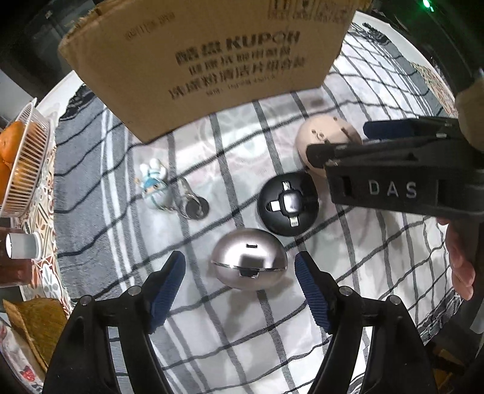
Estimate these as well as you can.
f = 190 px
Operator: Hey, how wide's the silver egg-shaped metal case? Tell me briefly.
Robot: 2.4 inches wide.
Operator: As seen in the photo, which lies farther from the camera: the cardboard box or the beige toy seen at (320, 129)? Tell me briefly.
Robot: The beige toy.
